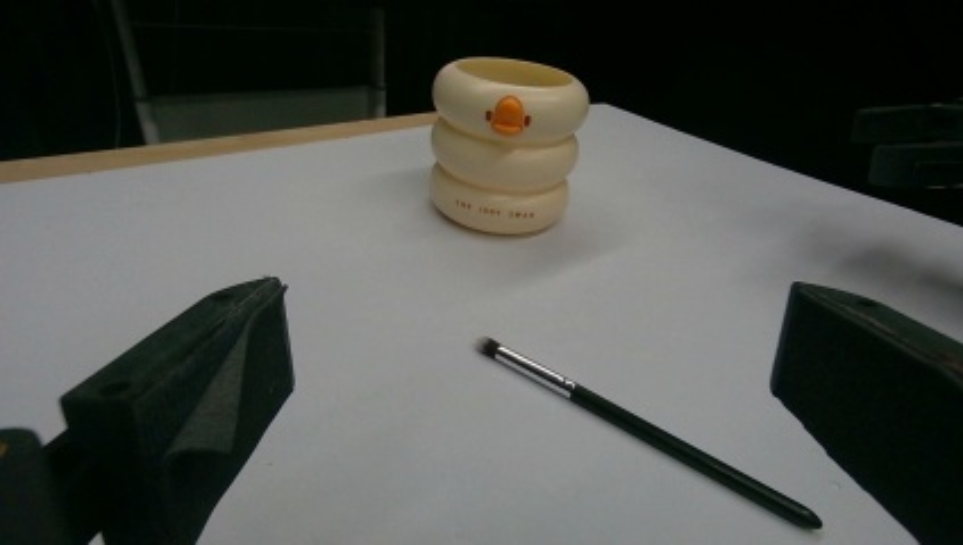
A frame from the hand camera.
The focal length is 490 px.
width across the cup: 9.7 cm
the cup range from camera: 28.6 cm
